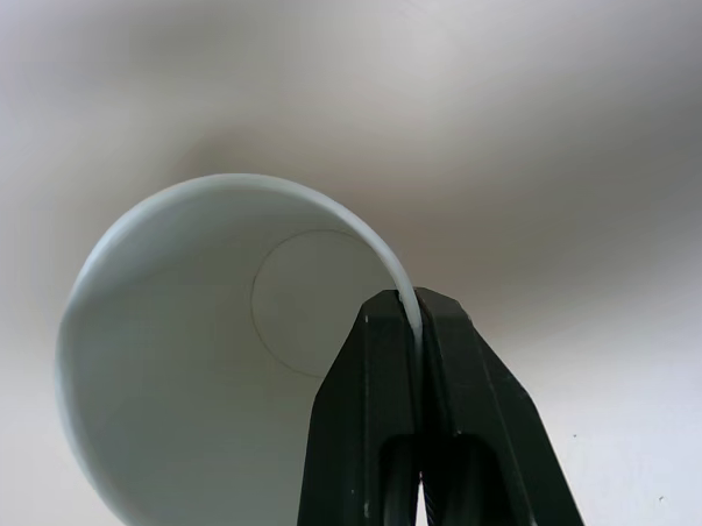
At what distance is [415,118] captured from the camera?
6.90 inches

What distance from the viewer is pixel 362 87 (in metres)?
0.177

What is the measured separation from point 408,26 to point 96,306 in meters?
0.146

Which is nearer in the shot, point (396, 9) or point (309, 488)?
point (309, 488)

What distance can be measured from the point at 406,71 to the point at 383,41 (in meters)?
0.014

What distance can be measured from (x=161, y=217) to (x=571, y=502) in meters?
0.078

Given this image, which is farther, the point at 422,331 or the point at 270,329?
the point at 270,329

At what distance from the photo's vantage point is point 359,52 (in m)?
0.175

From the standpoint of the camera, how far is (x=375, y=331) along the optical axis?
0.238 feet

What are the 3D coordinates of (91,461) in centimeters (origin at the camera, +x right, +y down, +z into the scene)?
(-4.6, 3.6, 8.1)

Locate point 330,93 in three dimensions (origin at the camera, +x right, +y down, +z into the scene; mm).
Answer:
(-8, -66, 179)

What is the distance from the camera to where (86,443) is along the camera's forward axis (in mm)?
82

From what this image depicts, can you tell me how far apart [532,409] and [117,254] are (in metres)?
0.075

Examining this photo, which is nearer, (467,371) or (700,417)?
(467,371)

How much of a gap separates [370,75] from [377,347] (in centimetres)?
13.6

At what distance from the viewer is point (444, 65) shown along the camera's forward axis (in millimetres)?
171

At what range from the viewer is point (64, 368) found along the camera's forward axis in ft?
0.272

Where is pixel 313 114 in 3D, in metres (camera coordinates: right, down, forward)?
(-0.015, -0.058, 0.181)

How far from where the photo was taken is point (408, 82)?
6.84 inches

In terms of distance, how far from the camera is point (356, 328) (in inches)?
2.91
